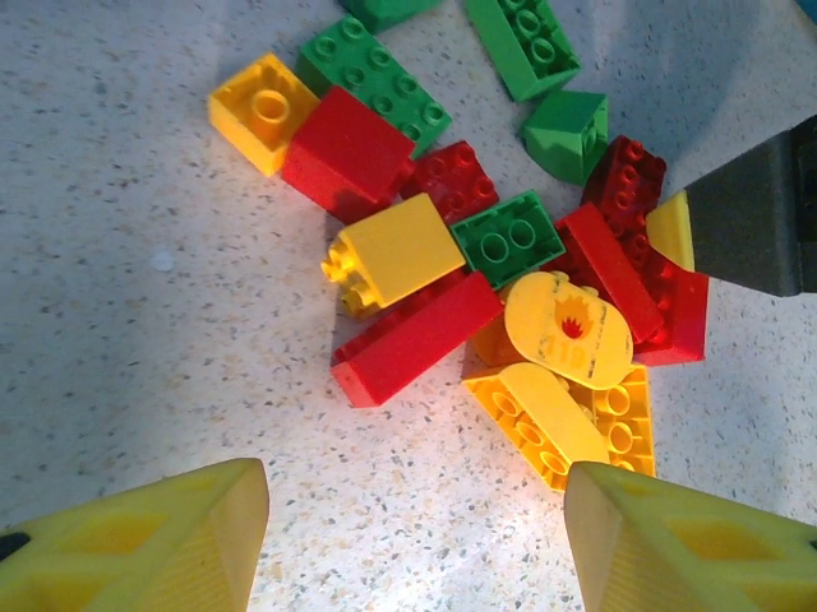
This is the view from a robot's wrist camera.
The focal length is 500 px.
Reading the objects left to right like words in a sentence, does the rounded yellow flame-printed brick at 563,328 come before or after the yellow lego at 262,105? -> after
If a cursor moved straight across the picture from right to left, would it pass the rounded yellow flame-printed brick at 563,328 before the yellow lego at 262,105? -> yes
